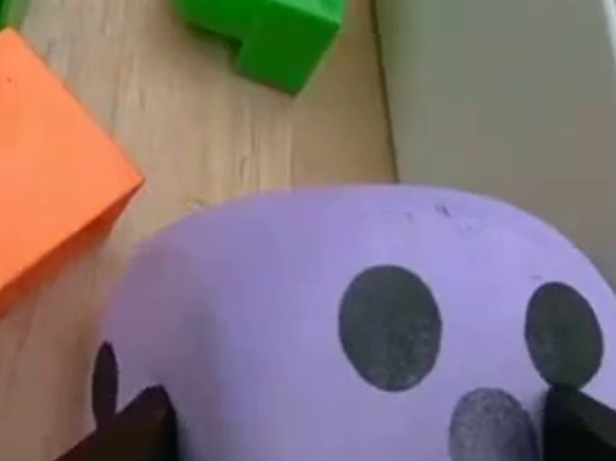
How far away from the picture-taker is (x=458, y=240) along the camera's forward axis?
0.342 ft

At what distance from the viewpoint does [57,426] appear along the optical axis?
139 millimetres

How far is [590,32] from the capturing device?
140 mm

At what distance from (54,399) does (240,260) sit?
0.07m

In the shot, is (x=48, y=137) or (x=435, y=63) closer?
(x=48, y=137)

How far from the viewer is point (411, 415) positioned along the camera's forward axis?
0.09 meters

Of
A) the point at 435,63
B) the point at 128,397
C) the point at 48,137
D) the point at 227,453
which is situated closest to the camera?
the point at 227,453

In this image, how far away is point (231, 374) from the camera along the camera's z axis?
0.291 feet

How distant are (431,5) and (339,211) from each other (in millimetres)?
105

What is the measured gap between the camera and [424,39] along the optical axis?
18.7 cm

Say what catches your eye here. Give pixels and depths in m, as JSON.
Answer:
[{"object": "purple die", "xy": [381, 406], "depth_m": 0.090}]

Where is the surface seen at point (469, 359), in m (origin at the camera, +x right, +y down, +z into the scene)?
(0.022, 0.018, 0.098)

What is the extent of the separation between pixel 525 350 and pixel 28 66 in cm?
9.6

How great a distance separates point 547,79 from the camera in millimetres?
149

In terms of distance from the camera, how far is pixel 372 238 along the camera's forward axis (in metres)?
0.10

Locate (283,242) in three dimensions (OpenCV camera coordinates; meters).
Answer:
(-0.003, 0.002, 0.097)

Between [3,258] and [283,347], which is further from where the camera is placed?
[3,258]

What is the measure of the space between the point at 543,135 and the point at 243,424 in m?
0.09
